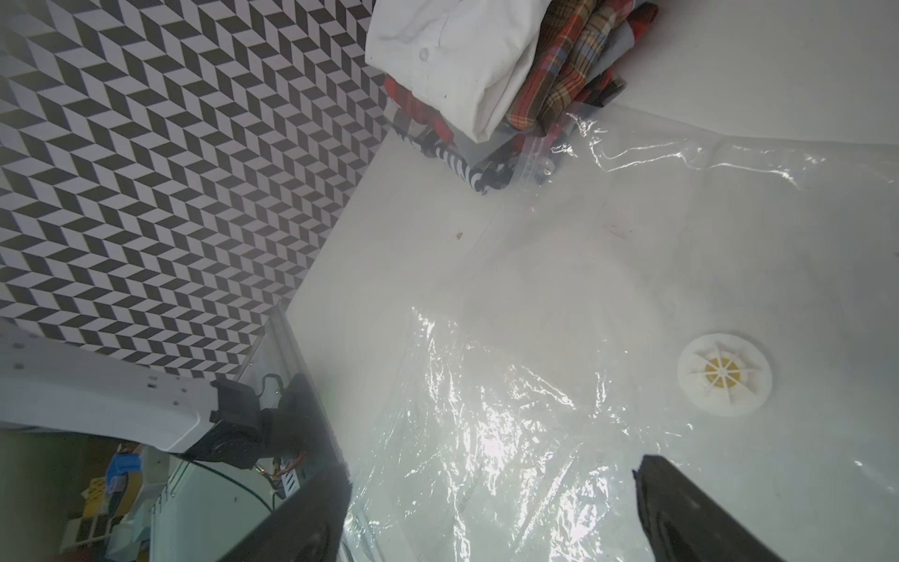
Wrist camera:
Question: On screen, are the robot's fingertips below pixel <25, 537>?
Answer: No.

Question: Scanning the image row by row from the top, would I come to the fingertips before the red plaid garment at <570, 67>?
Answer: No.

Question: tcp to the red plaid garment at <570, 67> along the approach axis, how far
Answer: 28.8 cm.

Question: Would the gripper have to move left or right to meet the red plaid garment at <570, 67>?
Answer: Right.

